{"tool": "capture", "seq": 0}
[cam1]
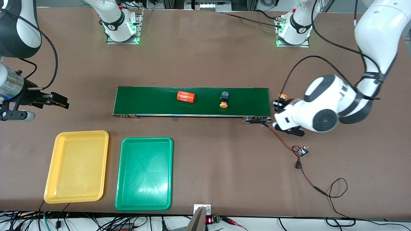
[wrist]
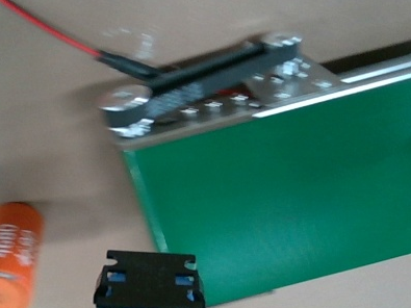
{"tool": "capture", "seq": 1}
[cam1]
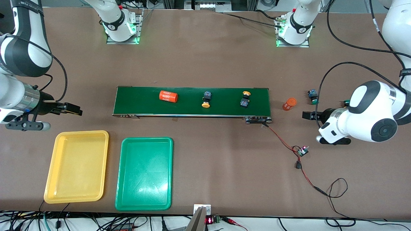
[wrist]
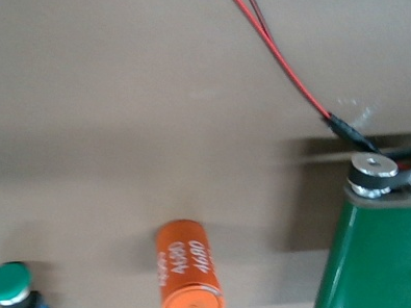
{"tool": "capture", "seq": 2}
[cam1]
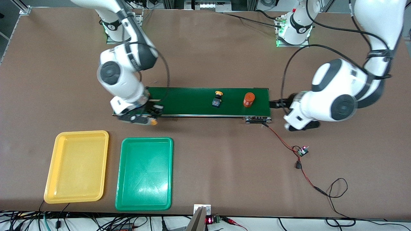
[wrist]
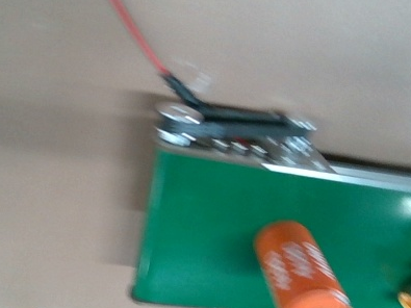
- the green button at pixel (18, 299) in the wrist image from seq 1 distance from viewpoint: 31.1 centimeters.
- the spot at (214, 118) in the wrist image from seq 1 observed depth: 30.1 centimeters.
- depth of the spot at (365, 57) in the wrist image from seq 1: 29.9 centimeters.
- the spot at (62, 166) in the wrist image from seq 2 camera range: 35.4 centimeters.
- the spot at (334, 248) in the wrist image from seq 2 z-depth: 34.3 centimeters.
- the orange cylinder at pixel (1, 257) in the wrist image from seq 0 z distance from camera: 25.1 centimeters.
